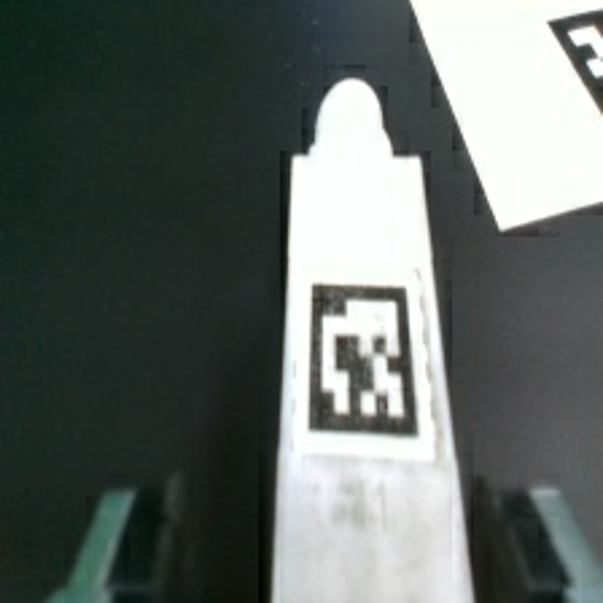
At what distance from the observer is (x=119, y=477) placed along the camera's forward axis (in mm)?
109

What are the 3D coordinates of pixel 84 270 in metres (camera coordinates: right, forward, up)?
(-0.070, 0.135, 0.005)

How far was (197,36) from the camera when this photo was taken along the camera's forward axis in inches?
7.21

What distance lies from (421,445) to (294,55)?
126mm

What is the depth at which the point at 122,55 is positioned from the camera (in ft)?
0.589

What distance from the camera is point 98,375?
0.120 metres

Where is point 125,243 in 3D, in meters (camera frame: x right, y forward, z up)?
(-0.059, 0.139, 0.010)

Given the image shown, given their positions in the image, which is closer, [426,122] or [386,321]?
[386,321]

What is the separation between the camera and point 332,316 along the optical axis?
0.087 m

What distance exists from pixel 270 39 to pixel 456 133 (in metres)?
0.080

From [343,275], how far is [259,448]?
0.123 ft

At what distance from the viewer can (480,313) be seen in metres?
0.125

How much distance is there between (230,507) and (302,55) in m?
0.113

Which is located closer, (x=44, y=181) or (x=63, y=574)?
(x=63, y=574)

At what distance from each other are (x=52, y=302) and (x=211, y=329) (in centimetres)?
5.0

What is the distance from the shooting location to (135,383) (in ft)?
0.390

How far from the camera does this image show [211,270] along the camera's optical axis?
133mm

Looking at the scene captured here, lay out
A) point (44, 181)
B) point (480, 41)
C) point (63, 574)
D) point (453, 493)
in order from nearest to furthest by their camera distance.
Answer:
point (453, 493), point (63, 574), point (44, 181), point (480, 41)

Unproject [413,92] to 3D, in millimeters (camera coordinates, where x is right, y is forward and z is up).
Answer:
(41, 164, 44)

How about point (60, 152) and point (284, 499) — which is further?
point (60, 152)

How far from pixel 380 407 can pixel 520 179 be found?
9.4cm

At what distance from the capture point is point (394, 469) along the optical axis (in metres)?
0.075

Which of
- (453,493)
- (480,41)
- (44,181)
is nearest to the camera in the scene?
(453,493)
